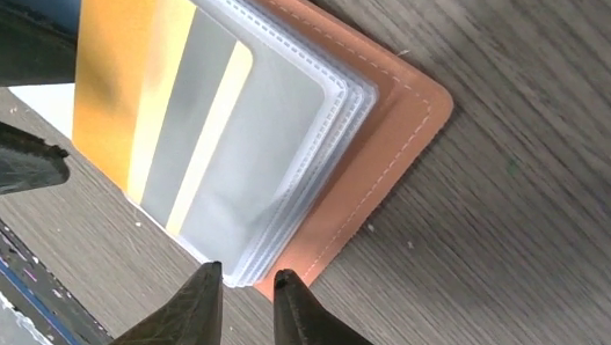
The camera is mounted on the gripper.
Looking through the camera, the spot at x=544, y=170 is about 110 mm away.
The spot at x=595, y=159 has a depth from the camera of 104 mm.
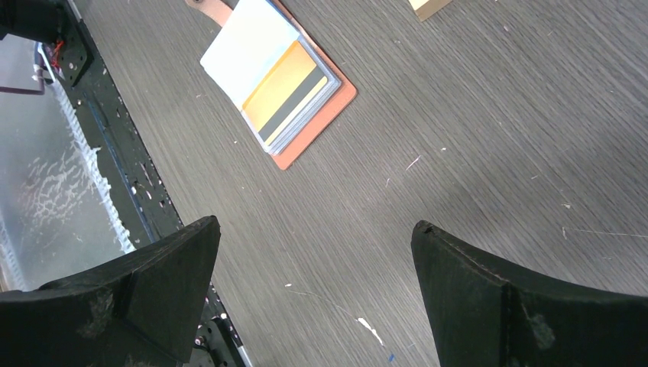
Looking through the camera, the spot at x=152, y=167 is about 426 mm away.
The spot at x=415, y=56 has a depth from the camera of 256 mm.
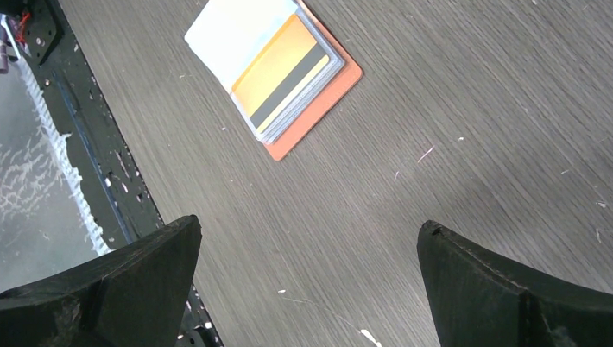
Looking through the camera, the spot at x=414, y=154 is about 262 mm away.
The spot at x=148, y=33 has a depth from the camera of 405 mm.
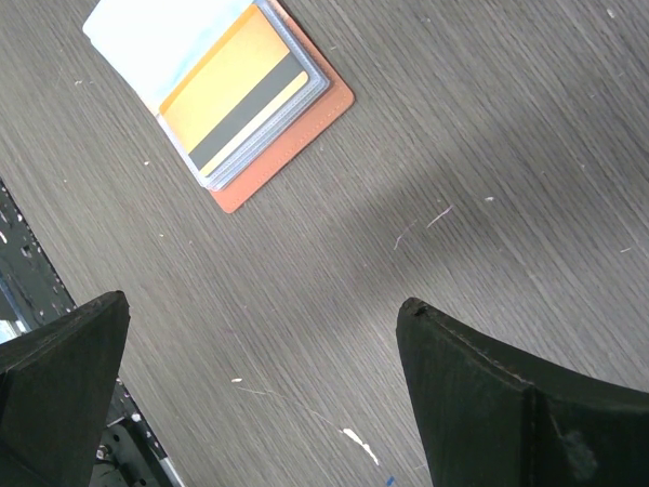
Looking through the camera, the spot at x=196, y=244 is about 302 mm away.
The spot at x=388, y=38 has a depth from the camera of 243 mm.
